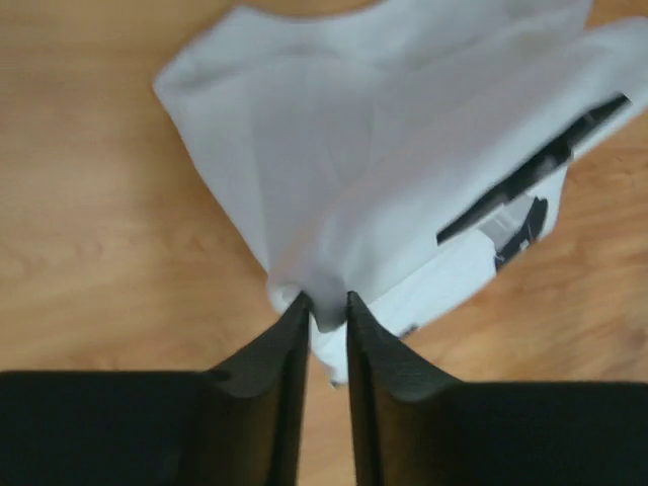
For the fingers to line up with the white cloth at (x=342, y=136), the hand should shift 0.3 in to the right.
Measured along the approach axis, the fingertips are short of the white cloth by 5.2 in.
